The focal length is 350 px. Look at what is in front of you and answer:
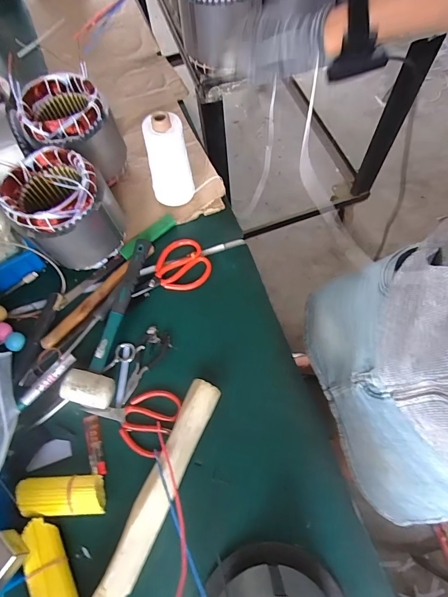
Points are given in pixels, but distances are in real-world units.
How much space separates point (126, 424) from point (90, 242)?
11.93 inches

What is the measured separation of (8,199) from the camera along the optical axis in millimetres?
507

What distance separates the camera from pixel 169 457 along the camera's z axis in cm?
48.0

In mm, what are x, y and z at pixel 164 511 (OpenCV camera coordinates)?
(-81, 286, 467)

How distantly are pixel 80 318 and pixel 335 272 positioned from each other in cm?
110.4

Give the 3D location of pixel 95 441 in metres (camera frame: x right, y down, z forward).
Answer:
(-0.194, 0.216, 0.526)

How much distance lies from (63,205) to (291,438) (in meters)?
0.479

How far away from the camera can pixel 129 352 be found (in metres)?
0.578

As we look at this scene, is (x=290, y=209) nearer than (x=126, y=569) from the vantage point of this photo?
No

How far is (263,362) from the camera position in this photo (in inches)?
22.12

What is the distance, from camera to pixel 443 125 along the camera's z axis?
163.0 cm

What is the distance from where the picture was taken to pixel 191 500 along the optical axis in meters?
0.477

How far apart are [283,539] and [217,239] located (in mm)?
488

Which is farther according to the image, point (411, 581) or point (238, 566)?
point (411, 581)

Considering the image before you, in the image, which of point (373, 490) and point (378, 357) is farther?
point (373, 490)

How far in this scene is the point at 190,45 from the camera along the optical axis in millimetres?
664

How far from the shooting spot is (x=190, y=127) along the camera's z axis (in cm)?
74.8

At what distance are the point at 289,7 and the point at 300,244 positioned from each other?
86.2 cm

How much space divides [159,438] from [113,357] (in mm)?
153

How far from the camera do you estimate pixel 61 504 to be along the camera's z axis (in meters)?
0.472

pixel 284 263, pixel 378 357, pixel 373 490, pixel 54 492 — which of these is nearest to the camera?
pixel 378 357

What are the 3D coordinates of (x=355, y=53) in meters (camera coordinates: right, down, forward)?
(0.153, -0.284, 0.402)

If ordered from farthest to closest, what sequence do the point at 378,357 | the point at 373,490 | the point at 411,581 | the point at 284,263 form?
1. the point at 284,263
2. the point at 411,581
3. the point at 373,490
4. the point at 378,357
